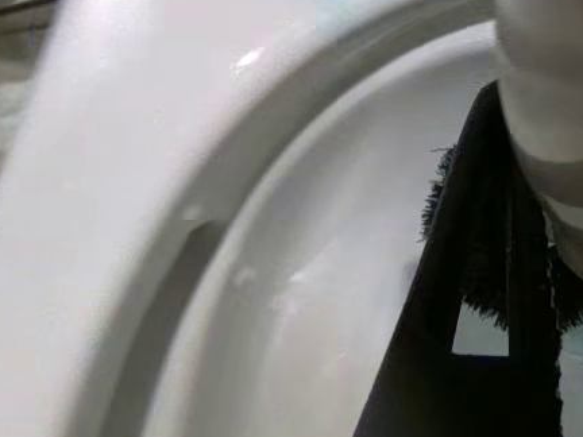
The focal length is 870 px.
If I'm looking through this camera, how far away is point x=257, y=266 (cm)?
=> 36.1 centimetres
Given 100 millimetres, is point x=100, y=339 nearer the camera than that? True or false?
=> false
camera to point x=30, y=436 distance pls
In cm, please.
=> 28.3 centimetres
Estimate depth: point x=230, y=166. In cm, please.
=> 29.9 centimetres
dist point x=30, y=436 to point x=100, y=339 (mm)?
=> 33 millimetres
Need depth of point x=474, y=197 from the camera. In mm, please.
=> 104 millimetres
